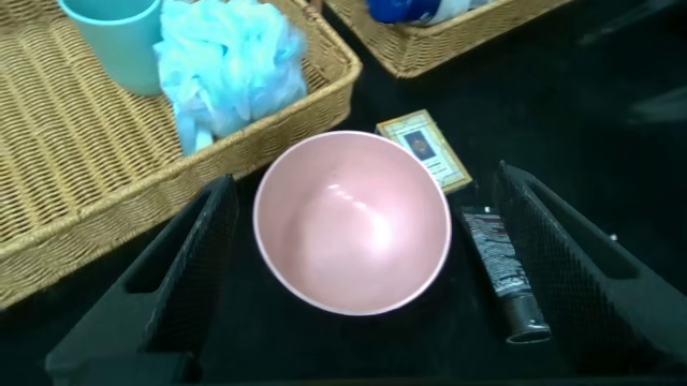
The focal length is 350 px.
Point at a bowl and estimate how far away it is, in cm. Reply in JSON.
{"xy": [352, 223], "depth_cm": 32.2}
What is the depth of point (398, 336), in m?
0.29
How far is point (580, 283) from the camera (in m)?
0.08
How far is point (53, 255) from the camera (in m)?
0.26
